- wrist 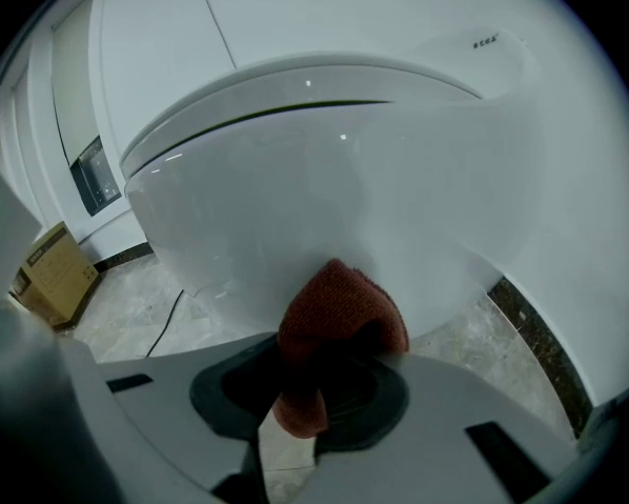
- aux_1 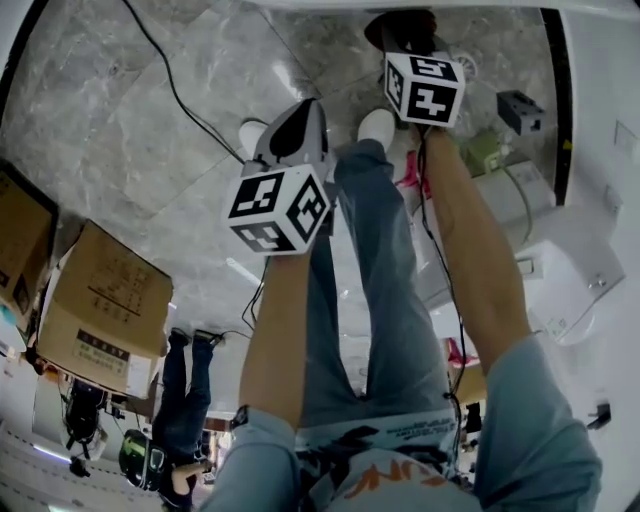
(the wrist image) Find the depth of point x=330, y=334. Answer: Roughly 0.078 meters
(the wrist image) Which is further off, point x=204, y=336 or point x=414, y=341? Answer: Point x=204, y=336
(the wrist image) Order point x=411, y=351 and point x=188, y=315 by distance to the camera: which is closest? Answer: Point x=411, y=351
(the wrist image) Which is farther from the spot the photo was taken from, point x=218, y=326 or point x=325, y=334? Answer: Point x=218, y=326
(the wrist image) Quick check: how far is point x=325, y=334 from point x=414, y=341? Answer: Roughly 0.387 meters
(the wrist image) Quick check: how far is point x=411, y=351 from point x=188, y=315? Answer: Roughly 0.671 meters
